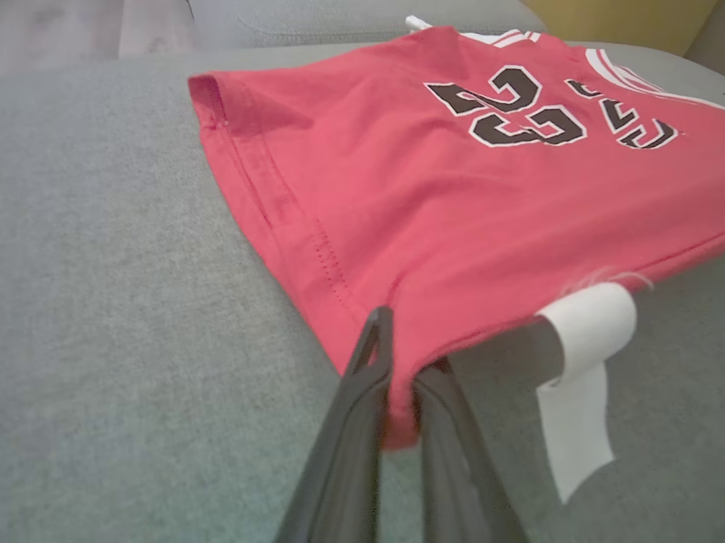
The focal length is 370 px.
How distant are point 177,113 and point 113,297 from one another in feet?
0.47

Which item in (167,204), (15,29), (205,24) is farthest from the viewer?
(15,29)

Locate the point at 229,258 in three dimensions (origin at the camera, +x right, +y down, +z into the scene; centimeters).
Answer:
(-6.0, -0.6, 17.4)

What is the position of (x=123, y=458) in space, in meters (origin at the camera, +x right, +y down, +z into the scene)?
(-0.080, 0.063, 0.126)

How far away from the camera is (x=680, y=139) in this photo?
0.742ft

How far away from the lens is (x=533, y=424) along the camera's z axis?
14.0 cm

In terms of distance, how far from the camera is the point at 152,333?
152 mm

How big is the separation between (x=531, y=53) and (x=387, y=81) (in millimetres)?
178

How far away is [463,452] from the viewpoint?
0.201 feet

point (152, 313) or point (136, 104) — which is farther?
point (136, 104)

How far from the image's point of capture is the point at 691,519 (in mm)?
125

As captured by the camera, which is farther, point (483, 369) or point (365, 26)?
point (365, 26)

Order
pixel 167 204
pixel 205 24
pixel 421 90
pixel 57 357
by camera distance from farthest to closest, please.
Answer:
pixel 205 24 → pixel 421 90 → pixel 167 204 → pixel 57 357

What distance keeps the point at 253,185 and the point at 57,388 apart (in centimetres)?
11.6

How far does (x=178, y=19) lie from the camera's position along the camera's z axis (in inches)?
55.96

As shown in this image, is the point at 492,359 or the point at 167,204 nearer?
the point at 492,359

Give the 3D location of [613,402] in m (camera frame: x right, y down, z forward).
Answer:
(0.109, 0.057, 0.148)

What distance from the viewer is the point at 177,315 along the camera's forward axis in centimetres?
15.7

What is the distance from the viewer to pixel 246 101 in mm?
221

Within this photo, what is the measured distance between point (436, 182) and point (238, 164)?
105 millimetres

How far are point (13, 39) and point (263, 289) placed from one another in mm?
1709

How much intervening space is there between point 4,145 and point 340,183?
0.654 feet

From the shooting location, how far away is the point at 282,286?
159 mm
